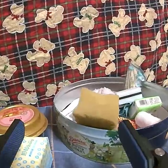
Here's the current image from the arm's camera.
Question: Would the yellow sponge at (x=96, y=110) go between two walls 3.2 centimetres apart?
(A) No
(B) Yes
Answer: A

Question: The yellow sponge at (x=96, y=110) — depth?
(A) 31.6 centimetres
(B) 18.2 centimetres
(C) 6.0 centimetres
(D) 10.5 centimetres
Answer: B

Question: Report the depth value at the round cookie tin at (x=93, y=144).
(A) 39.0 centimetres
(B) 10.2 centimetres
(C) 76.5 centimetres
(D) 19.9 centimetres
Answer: D

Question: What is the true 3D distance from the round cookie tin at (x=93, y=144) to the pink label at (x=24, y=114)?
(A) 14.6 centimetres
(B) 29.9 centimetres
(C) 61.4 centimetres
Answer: A

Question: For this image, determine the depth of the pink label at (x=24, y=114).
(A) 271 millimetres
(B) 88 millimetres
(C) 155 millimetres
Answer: A

